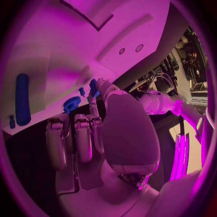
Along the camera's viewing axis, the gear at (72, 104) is 7.3 inches out.
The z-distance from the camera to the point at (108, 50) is 3.3 inches.
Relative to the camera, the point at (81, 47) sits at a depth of 2.4 inches.
